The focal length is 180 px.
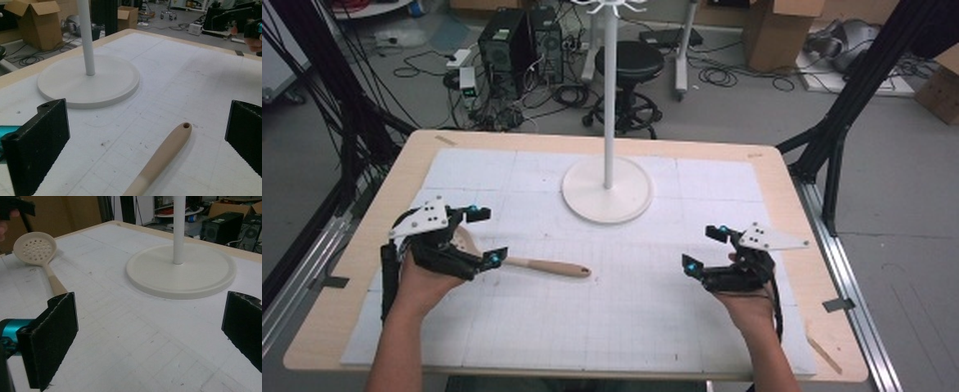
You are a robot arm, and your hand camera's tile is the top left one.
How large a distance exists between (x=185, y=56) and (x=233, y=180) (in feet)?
1.225

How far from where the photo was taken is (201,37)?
278.7 cm

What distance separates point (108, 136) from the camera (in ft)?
0.831

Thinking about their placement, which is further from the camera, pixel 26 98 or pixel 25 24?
pixel 25 24

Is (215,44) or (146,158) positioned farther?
(215,44)

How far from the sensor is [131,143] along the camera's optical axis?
0.809 feet

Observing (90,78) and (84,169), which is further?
(90,78)

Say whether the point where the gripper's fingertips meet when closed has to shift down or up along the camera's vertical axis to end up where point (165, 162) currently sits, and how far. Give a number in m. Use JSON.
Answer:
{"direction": "down", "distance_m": 0.069}

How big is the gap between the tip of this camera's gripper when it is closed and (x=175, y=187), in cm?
13.2

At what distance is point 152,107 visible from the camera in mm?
314

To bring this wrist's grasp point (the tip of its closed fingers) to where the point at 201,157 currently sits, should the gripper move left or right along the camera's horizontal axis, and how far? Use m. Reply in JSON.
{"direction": "right", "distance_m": 0.085}

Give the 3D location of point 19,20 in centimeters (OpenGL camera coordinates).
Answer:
(-131.9, 92.3, -206.9)

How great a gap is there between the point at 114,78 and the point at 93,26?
85.05 inches

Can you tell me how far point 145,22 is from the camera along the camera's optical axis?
11.006ft

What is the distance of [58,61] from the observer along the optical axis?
41.6cm

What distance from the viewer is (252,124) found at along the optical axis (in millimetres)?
78

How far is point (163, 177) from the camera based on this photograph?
207 millimetres

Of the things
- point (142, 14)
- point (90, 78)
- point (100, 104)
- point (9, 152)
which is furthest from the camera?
point (142, 14)

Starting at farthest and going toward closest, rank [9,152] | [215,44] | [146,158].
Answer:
1. [215,44]
2. [146,158]
3. [9,152]

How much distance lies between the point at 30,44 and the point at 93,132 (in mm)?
2391

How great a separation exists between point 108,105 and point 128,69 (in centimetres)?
12.5

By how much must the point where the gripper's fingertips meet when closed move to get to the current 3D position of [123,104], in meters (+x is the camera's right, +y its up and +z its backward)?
(-0.021, -0.005, -0.202)

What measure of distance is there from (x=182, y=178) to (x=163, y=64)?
31.0 centimetres

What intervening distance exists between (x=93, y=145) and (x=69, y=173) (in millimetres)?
48

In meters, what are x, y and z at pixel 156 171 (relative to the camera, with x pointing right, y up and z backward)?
(0.029, -0.084, -0.202)

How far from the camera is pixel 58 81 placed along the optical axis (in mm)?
348

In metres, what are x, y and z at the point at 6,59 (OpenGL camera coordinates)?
(-1.317, 0.402, -1.848)
